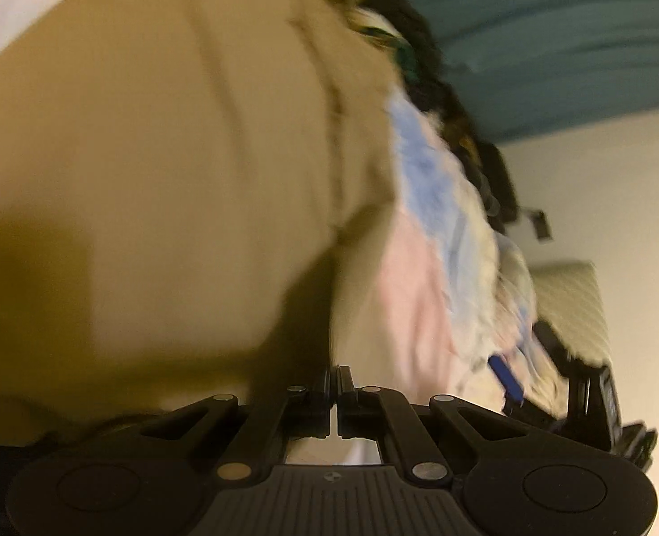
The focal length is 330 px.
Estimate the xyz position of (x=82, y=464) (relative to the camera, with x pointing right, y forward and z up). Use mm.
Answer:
(-54, 48, -41)

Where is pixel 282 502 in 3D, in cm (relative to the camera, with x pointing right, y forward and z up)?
(-0.9, 4.9, -4.2)

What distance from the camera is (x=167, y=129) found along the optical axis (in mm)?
141

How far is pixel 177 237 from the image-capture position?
0.142m

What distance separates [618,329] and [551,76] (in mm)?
1393

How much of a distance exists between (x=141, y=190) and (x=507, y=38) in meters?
1.799

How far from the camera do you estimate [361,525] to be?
44 millimetres

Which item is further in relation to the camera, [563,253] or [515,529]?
[563,253]

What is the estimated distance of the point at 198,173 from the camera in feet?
0.505

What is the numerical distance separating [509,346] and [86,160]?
1.013 metres

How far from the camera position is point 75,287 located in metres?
0.103

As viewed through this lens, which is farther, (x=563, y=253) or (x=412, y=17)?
(x=563, y=253)

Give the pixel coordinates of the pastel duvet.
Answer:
(424,287)

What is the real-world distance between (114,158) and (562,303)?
177.0 centimetres

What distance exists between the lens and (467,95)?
1.613 metres

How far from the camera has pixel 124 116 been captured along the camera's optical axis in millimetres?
123

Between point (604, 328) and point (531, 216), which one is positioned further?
point (531, 216)

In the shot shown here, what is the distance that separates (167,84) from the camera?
0.142 meters

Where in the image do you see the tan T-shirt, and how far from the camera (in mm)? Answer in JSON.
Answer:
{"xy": [160, 184], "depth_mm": 137}
